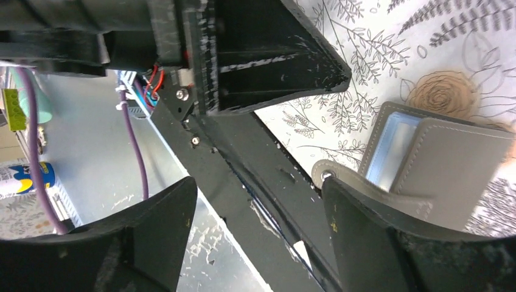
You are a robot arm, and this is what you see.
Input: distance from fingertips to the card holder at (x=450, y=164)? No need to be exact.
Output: 0.11 m
